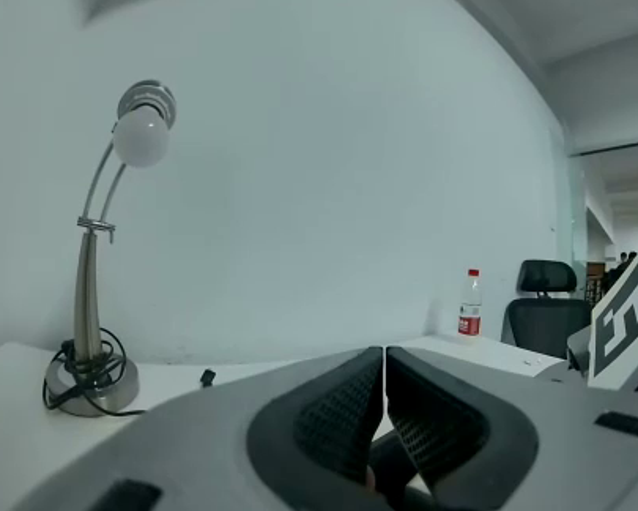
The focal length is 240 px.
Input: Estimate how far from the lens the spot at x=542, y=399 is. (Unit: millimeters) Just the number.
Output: 42
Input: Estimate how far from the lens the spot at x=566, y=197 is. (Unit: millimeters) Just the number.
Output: 1187
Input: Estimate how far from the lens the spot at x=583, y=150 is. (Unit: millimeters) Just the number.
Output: 1271
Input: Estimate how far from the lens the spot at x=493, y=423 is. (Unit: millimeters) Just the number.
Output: 41
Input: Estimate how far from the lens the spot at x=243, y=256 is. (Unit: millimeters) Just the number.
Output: 506
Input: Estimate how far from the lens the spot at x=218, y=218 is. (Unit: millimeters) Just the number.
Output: 485
